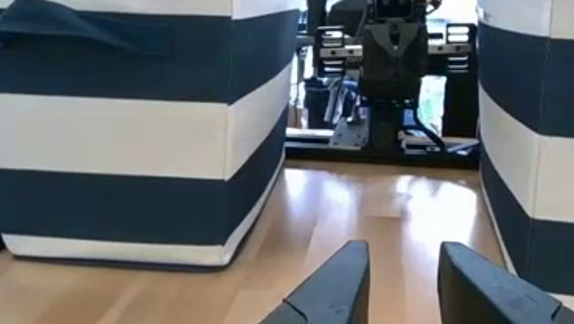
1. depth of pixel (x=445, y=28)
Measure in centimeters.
Looks like 57.6 centimeters.
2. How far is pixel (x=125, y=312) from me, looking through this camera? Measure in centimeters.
Depth: 42.3 centimeters.
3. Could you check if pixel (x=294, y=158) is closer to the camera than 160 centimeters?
yes
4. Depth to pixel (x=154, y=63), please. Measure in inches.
Depth: 15.9 inches.
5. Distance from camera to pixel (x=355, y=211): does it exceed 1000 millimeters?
no
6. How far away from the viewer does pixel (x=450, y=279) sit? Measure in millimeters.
88 millimeters from the camera.
